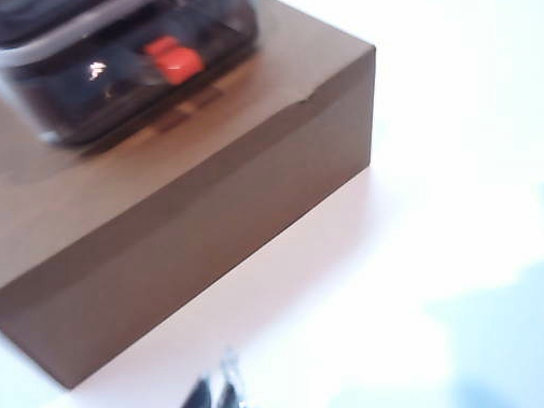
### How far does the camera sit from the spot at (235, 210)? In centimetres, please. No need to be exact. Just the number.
27

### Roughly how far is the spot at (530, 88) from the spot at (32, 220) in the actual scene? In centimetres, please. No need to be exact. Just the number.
34

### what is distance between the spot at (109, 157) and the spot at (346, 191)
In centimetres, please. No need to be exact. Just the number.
16

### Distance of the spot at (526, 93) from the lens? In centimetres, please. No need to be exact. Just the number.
36

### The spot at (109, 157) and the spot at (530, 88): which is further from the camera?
spot at (530, 88)

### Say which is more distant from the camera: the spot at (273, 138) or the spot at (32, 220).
spot at (273, 138)

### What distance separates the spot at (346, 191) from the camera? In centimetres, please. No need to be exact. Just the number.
32

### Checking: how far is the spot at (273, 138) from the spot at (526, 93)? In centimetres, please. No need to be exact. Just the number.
22

